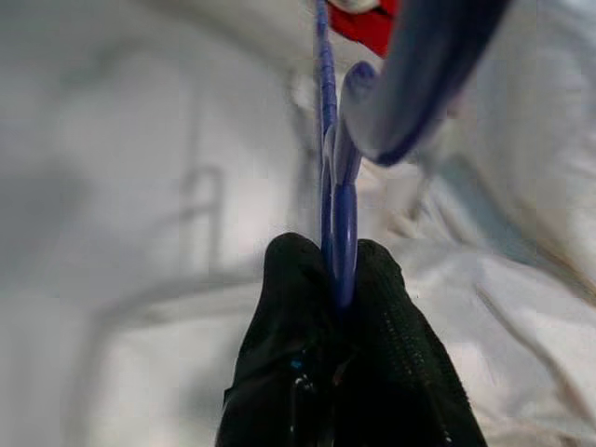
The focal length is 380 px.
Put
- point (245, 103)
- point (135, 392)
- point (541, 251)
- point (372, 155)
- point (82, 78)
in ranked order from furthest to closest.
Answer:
point (245, 103), point (82, 78), point (541, 251), point (135, 392), point (372, 155)

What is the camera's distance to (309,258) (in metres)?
0.078

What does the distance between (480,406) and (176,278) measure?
0.157m

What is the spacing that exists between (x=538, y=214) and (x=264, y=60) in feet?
0.768

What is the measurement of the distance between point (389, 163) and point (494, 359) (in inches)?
5.92

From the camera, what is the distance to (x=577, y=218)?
187 millimetres

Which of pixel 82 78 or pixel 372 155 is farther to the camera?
pixel 82 78

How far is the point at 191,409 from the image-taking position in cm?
14.5

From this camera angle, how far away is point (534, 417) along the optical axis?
162 mm

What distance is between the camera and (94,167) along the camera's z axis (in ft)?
0.685

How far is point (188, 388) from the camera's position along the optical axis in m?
0.148

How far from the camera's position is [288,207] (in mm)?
257

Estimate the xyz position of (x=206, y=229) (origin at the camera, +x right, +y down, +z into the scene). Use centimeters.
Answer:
(-5.4, 0.6, 22.3)

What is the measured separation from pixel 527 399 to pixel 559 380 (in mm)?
15

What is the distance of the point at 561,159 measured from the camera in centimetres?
20.8

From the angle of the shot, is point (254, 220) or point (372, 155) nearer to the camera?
point (372, 155)

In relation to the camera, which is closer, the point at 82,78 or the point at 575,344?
the point at 575,344

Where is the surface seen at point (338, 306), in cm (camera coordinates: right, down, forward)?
(0.8, 1.6, 7.1)

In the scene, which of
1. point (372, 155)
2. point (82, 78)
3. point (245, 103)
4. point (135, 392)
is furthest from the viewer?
point (245, 103)

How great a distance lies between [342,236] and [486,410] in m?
0.143

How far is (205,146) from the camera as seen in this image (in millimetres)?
249

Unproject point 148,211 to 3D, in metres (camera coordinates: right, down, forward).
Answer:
(-0.083, -0.005, 0.212)
